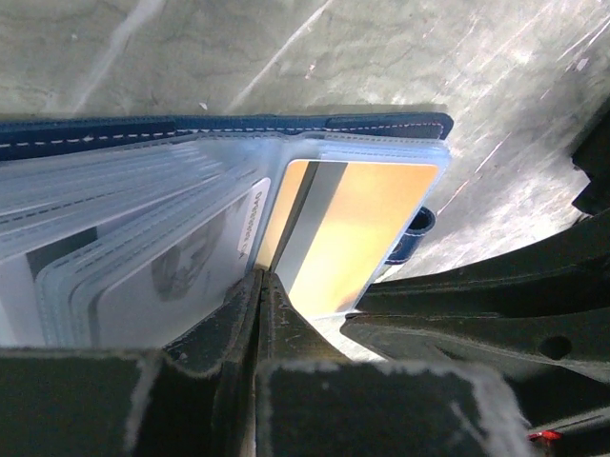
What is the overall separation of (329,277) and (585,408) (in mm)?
97

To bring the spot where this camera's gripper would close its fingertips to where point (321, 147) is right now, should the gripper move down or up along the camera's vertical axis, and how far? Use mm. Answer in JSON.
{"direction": "up", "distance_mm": 41}

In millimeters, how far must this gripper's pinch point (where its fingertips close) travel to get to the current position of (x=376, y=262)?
48

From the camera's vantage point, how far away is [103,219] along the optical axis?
84 mm

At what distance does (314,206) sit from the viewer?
5.06 inches

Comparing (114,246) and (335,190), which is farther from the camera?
(335,190)

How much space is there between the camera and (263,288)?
12.1cm

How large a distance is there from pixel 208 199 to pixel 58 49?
0.044 metres

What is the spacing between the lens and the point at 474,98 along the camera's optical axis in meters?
0.156

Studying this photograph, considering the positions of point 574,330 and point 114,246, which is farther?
point 574,330

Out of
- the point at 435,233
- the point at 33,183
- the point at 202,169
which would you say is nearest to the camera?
the point at 33,183

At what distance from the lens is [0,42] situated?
0.217ft

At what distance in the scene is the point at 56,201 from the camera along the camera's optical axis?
0.080 meters

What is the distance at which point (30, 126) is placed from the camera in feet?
0.253

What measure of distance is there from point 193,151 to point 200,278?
0.117ft

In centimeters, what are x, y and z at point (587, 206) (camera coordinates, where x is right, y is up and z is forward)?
(15.4, 1.2, 23.3)

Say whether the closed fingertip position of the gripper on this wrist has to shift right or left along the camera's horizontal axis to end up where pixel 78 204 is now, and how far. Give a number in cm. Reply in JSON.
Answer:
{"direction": "left", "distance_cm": 3.1}

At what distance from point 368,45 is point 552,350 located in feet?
0.367

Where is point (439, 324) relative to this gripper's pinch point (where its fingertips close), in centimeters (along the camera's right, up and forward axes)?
(6.7, -1.9, 1.3)

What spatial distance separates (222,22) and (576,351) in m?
0.137

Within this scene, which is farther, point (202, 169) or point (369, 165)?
point (369, 165)

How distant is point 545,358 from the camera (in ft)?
0.444

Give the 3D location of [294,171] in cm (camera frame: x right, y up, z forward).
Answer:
(-0.3, 1.6, 11.5)

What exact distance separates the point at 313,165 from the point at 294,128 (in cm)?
1.1

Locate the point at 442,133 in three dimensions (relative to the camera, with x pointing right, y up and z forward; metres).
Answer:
(0.052, 0.036, 0.161)

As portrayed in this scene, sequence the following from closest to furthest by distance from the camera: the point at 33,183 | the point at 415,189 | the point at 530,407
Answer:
the point at 33,183 < the point at 415,189 < the point at 530,407

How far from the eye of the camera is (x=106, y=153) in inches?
3.42
